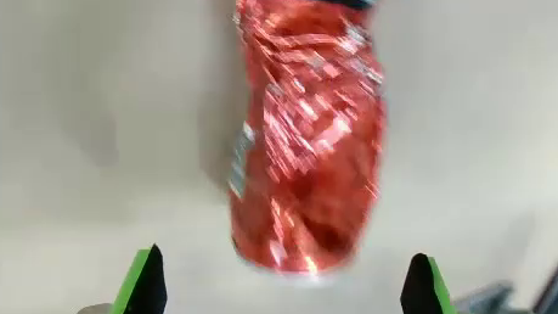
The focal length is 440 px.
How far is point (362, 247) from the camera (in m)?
0.231
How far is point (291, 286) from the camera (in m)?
0.228
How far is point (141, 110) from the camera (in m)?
0.154
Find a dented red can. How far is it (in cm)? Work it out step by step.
Position in the image: (310, 90)
Edge pixels: (247, 76), (384, 79)
Apparent size = sqrt((384 - 247)^2 + (79 - 76)^2) = 137 px
Real size ≈ 4.1 cm
Distance = focal length * real size / apparent size = 440 * 4.1 / 137 = 13.2 cm
